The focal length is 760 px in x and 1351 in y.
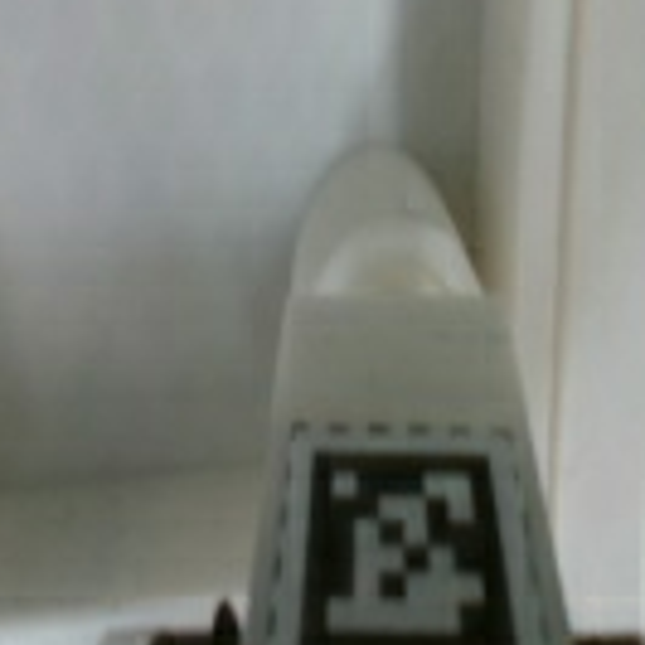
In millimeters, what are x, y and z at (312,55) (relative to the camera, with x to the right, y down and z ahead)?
(-2, -27, 135)

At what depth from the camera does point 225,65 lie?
0.442ft

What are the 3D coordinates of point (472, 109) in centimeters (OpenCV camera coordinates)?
(2.8, -2.2, 13.9)

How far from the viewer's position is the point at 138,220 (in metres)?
0.139

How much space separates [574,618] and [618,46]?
0.182 ft

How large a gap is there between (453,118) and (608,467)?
0.143 ft

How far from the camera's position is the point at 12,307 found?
141mm

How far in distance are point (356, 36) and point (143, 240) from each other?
44 millimetres

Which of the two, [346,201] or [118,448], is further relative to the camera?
[118,448]

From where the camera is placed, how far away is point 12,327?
0.465 ft

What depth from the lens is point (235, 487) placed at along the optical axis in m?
0.146

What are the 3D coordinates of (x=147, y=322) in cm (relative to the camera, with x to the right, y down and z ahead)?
(-3.2, 0.0, 14.3)

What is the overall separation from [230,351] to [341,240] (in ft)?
0.116

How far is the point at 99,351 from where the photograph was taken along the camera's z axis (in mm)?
144

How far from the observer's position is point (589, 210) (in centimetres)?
11.7

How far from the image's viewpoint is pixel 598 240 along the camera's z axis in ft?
0.389

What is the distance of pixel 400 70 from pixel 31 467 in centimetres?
8.1

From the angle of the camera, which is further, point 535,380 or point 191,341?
point 191,341

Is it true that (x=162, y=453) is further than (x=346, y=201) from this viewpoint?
Yes

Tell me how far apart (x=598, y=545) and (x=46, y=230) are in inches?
3.99

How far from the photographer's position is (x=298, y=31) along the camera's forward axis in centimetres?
13.4
